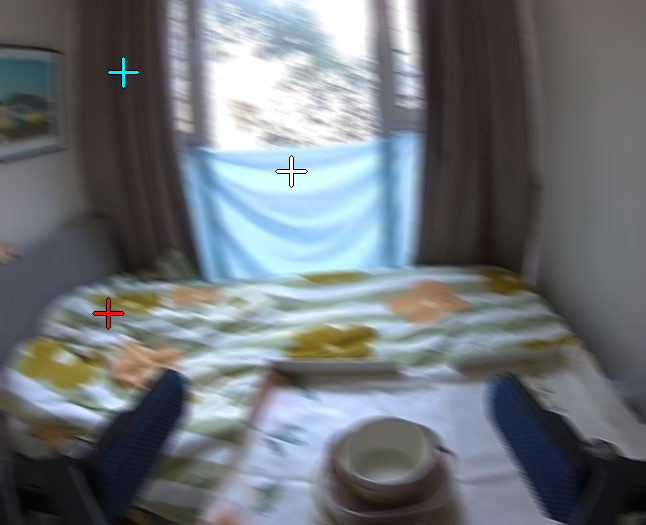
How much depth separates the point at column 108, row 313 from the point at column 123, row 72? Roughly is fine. 0.21 m
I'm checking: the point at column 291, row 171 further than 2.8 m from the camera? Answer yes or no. no
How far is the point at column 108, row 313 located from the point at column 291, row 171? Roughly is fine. 1.07 m
